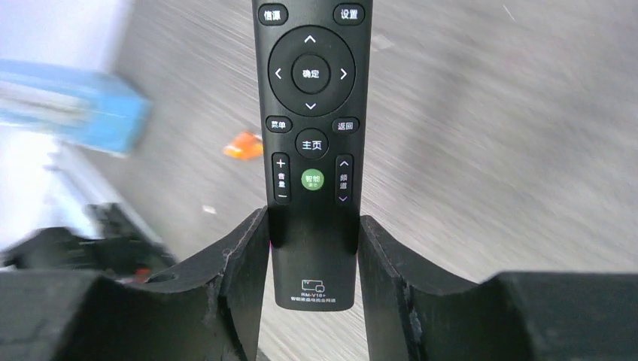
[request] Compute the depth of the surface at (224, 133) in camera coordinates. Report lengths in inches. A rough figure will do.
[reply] 16 inches
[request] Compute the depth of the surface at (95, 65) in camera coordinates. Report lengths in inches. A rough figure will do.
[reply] 22 inches
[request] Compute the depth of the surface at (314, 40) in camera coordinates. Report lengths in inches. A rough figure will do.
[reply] 4 inches
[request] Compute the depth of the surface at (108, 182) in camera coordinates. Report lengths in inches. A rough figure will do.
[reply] 21 inches
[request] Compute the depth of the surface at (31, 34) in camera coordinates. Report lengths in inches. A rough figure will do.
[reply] 20 inches
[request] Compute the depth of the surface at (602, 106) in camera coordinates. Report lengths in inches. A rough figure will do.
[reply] 10 inches
